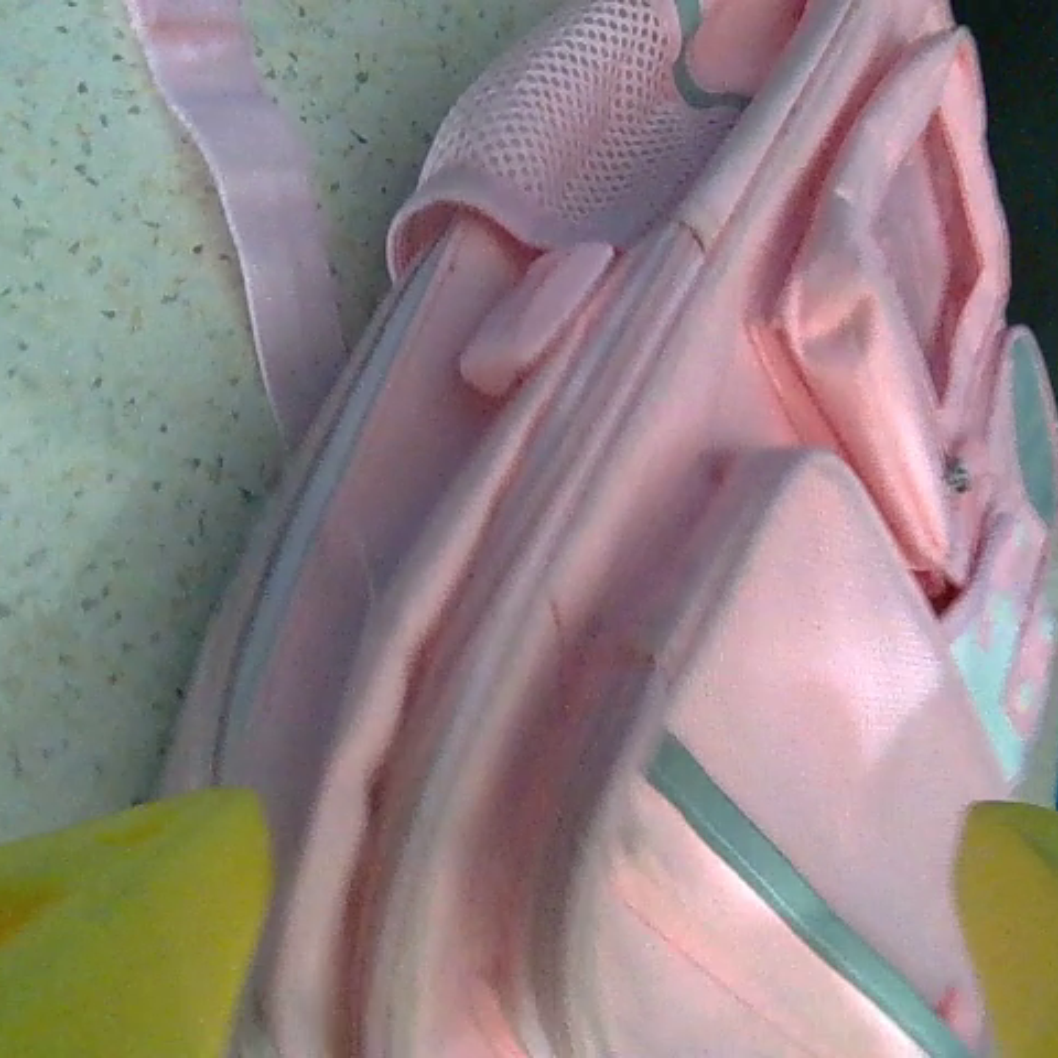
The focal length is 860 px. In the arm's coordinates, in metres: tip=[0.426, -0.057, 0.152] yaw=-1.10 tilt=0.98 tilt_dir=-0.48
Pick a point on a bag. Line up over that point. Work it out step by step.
Bag: at (633, 638)
Where the gripper would land: (112, 700)
Gap right in the image ≈ 0.054 m
Gap up in the image ≈ 0.016 m
Image right, in the arm's axes = (cos(yaw), sin(yaw)) = (cos(-1.10), sin(-1.10)) = (0.454, -0.891)
Image up, in the arm's axes = (-sin(yaw), cos(yaw)) = (0.891, 0.454)
Move = gap right × image right + gap up × image up = 0.054 × (0.454, -0.891) + 0.016 × (0.891, 0.454) = (0.039, -0.041) m
Target = tip + move = (0.426, -0.057) + (0.039, -0.041) = (0.465, -0.098) m
Distance to move = √(0.039² + (-0.041)²) = 0.057 m
Lined up already (within 0.02 m)? 0.057 ≥ 0.02, so no
